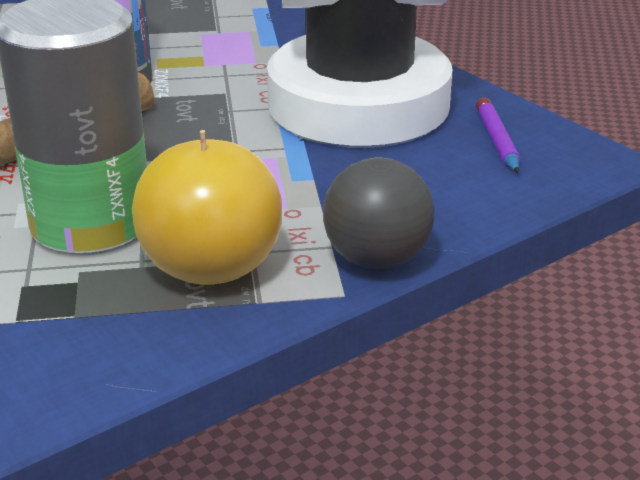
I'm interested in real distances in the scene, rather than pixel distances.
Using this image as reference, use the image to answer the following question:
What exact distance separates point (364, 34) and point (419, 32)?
6.052 feet

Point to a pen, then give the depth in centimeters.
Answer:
(498,134), 66.8 centimeters

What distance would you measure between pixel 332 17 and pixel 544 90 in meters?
1.608

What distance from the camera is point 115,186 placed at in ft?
1.813

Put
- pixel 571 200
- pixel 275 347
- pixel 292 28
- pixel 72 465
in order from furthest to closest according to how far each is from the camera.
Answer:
pixel 292 28 > pixel 571 200 > pixel 275 347 > pixel 72 465

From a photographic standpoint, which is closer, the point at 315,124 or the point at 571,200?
the point at 571,200

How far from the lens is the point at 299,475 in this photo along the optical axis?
50.34 inches

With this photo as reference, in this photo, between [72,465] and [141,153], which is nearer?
[72,465]

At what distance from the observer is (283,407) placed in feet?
4.529

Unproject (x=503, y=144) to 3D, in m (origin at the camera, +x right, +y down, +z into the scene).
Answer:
(0.111, -0.058, 0.657)

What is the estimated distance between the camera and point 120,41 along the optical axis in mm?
522

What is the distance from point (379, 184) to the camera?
526 millimetres

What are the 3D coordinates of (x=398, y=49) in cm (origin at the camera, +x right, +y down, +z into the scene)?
(4.9, -11.8, 67.0)

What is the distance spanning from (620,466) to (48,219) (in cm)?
92.9

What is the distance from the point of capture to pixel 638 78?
7.349 ft

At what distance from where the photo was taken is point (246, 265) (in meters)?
0.525

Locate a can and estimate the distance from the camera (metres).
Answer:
(75,120), 0.525 metres

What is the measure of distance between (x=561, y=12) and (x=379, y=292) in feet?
7.101

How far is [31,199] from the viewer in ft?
1.835
